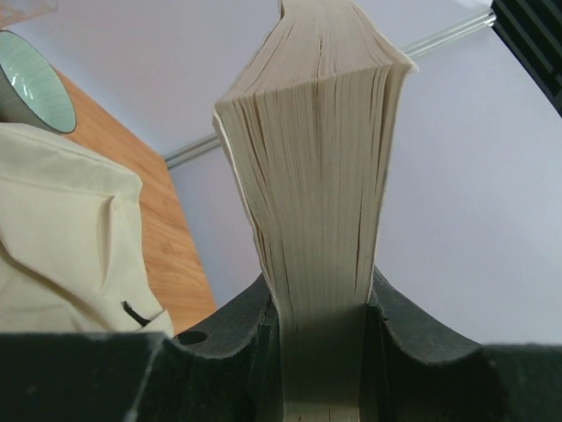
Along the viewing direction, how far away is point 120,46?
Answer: Around 27.4 inches.
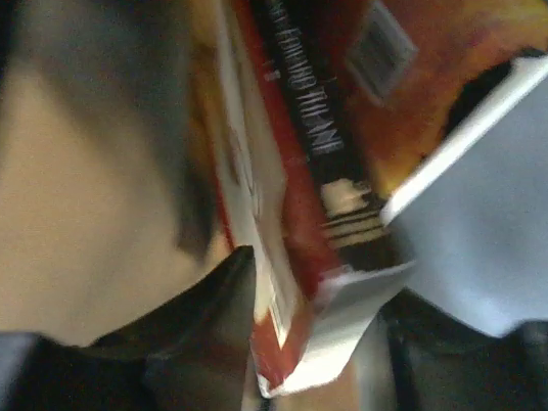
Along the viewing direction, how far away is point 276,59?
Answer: Around 4.4 inches.
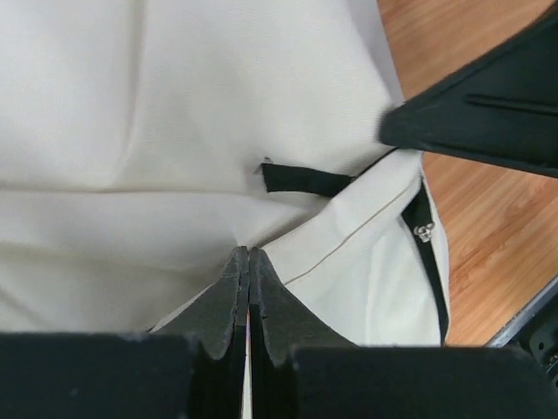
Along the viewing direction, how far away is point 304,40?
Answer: Around 7.1 inches.
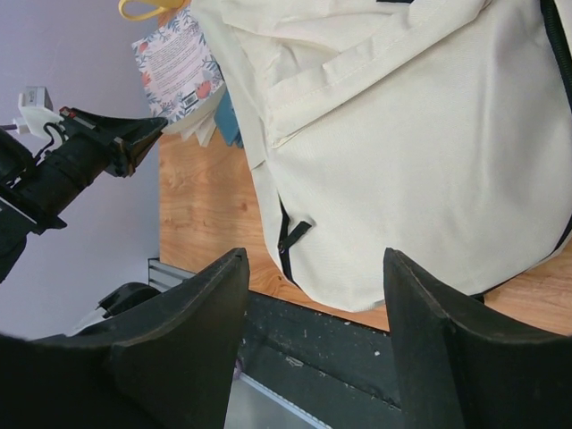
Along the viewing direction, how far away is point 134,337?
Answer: Around 2.7 inches.
